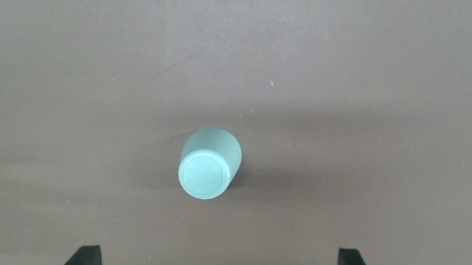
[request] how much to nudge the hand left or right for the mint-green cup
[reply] 2.8 centimetres to the left
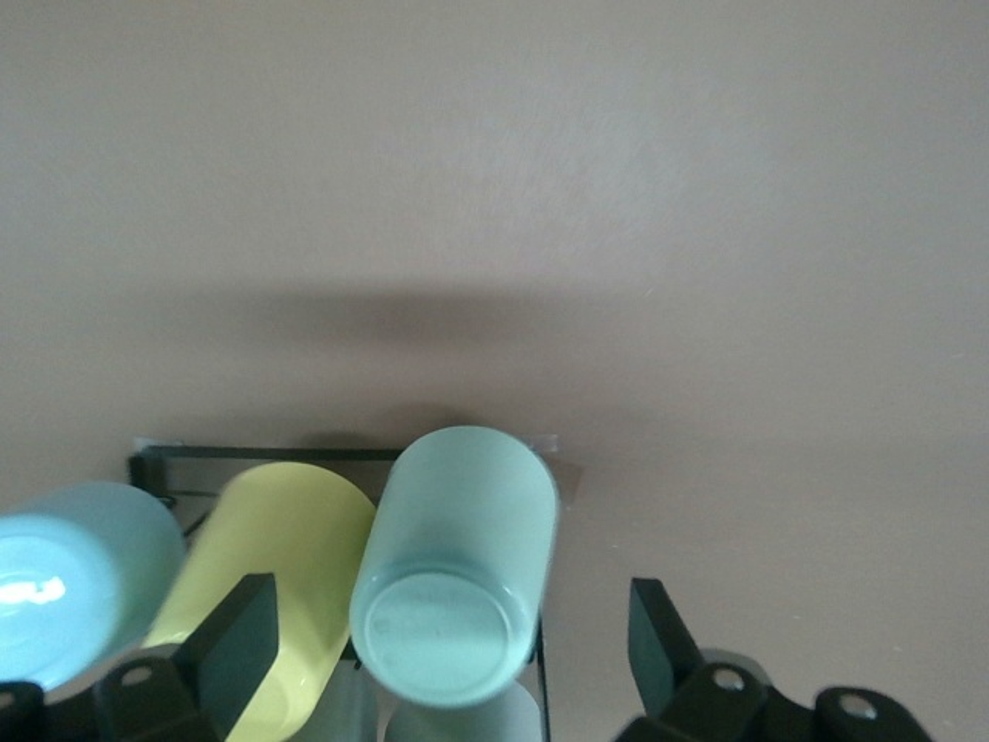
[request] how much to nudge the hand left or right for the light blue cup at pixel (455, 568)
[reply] 0.2 centimetres to the left
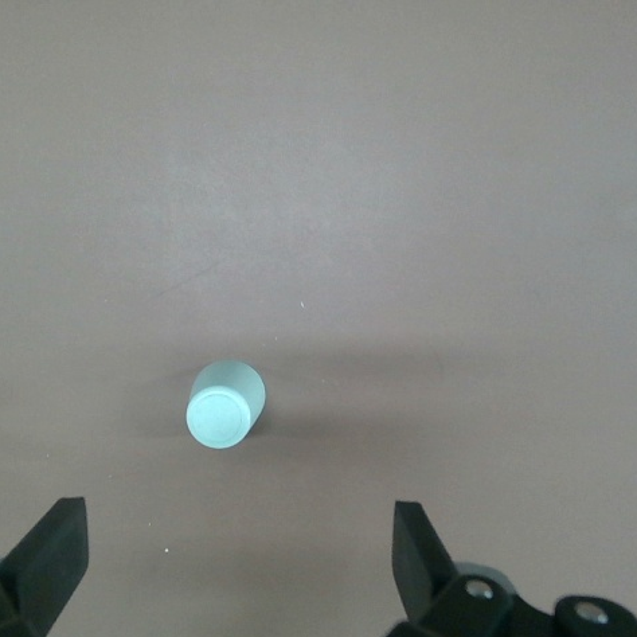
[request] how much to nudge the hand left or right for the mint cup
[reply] 3.2 centimetres to the left
